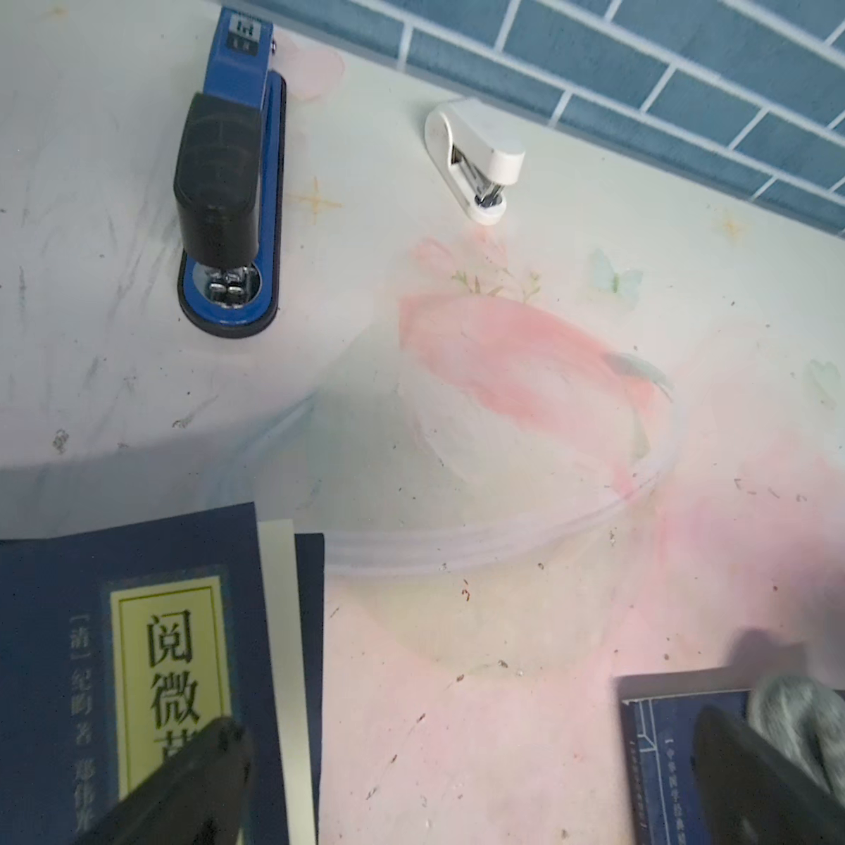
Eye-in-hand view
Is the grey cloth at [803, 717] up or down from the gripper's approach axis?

down

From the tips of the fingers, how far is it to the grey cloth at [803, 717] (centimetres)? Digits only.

23.7

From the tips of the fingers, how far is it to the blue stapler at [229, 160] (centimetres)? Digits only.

19.7

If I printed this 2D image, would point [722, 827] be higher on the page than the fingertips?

no

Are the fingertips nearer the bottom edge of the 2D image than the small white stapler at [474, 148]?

yes

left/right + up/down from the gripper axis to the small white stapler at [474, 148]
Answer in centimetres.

0.2 to the right, then 11.0 up

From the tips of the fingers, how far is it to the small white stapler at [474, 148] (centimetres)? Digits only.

26.5

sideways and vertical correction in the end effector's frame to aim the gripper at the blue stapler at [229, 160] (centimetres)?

9.1 to the left, then 9.9 up

